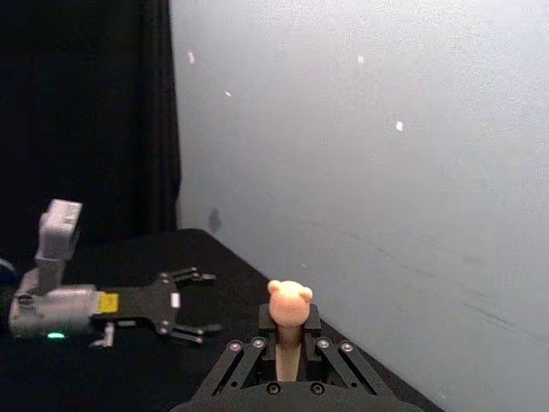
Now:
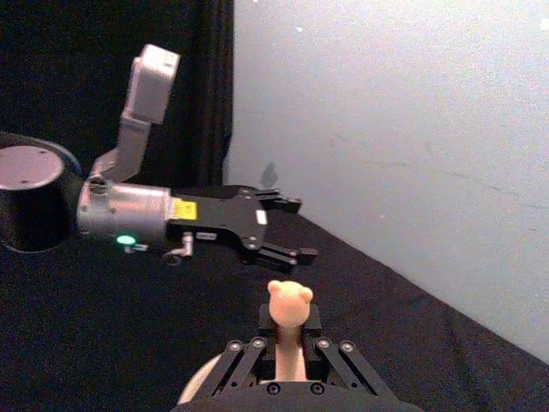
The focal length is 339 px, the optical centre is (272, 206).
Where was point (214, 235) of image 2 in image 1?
[134, 322]
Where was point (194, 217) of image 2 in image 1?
[115, 309]
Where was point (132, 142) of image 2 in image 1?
[49, 270]
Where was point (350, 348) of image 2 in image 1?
on the gripper
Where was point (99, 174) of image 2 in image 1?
[25, 292]
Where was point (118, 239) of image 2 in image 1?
[49, 336]
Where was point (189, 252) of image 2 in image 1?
[109, 343]
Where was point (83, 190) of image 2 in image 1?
[14, 302]
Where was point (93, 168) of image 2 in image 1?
[21, 285]
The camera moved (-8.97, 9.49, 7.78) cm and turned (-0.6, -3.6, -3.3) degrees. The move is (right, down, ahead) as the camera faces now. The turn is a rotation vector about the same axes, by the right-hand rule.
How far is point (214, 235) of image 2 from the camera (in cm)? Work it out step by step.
In image 1: (134, 322)
Lens distortion: small
Without the rotation = (134, 322) rotated by (0.6, 3.6, 3.3) degrees = (153, 308)
Shift in y = 308 - 235 = 73 px
Pixels from centre = 308 - 206 = 102 px
Depth = (focal length * move down - pixels from centre * move ahead) / shift = (339 * 9.49 - 102 * 7.78) / 73 = (3217.11 - 793.56) / 73 = 2423.55 / 73 = 33.2 cm
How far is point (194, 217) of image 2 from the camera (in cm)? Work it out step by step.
In image 1: (115, 309)
Lens distortion: small
Without the rotation = (115, 309) rotated by (0.6, 3.6, 3.3) degrees = (135, 294)
Shift in y = 294 - 217 = 77 px
Pixels from centre = 294 - 206 = 88 px
Depth = (focal length * move down - pixels from centre * move ahead) / shift = (339 * 9.49 - 88 * 7.78) / 77 = (3217.11 - 684.64) / 77 = 2532.47 / 77 = 32.9 cm
